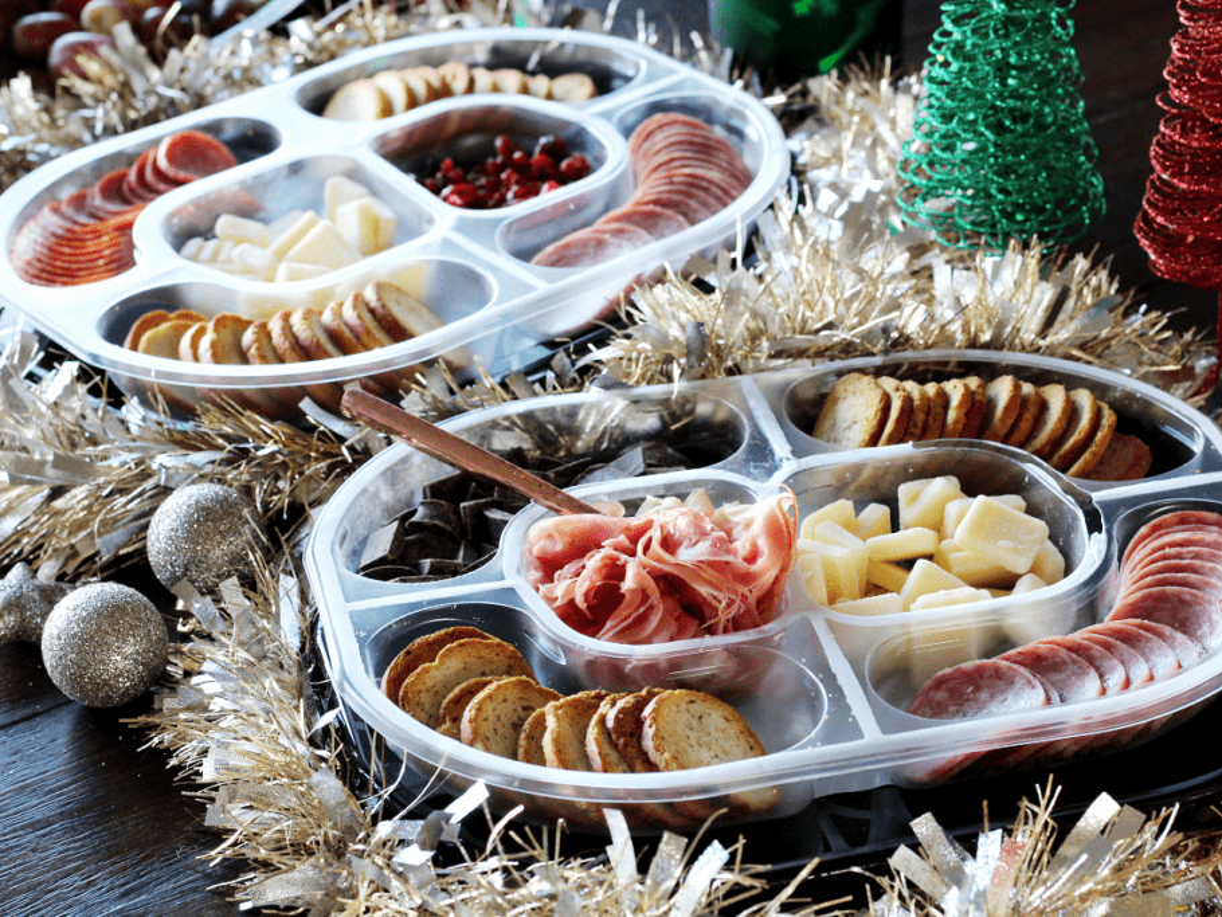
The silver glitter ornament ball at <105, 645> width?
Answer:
Best guess: 4.3 centimeters.
